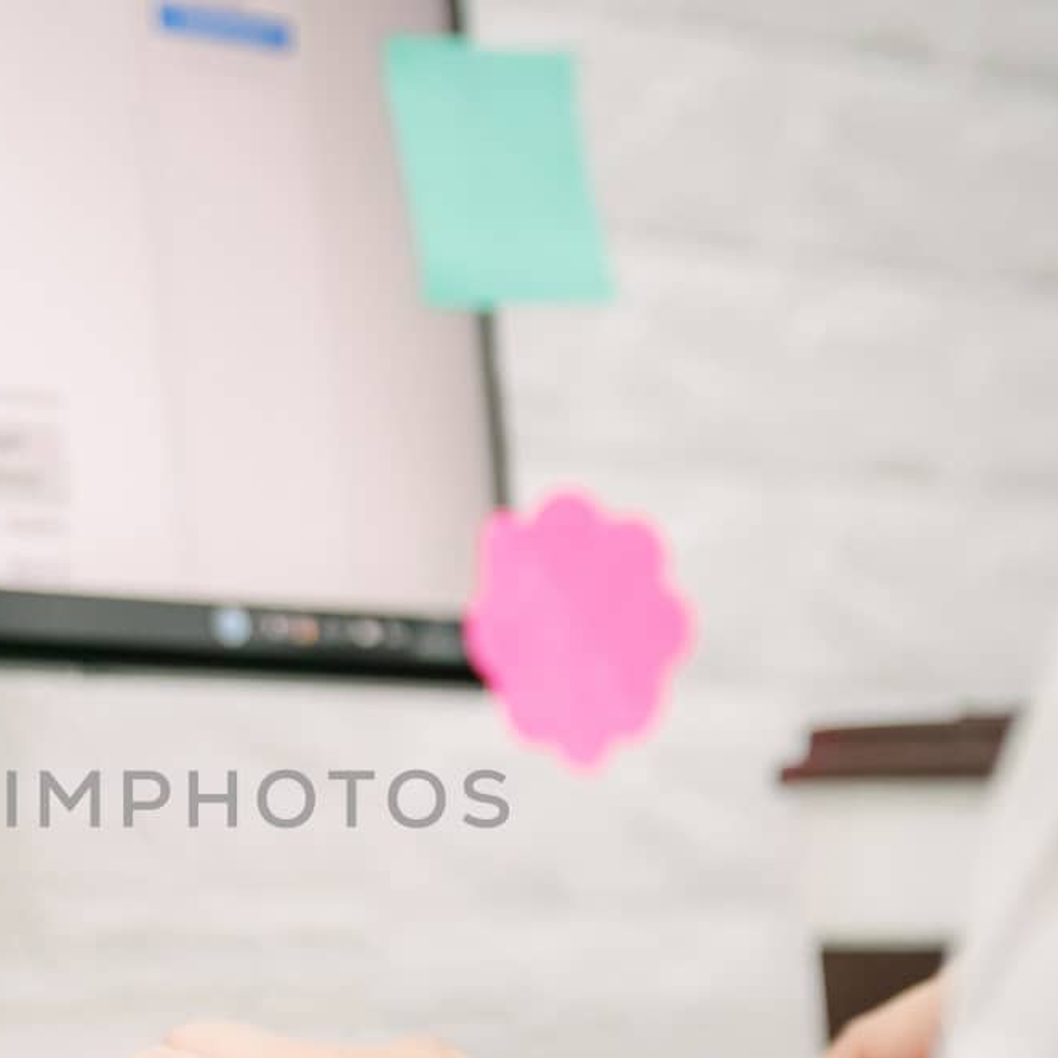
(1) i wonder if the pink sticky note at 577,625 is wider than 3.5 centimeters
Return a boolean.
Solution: True
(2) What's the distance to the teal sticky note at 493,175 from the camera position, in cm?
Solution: 74.5
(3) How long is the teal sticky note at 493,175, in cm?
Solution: 7.3
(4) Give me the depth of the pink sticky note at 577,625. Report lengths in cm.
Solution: 87.3
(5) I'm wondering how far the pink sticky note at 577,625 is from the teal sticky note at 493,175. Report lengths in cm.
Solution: 17.3
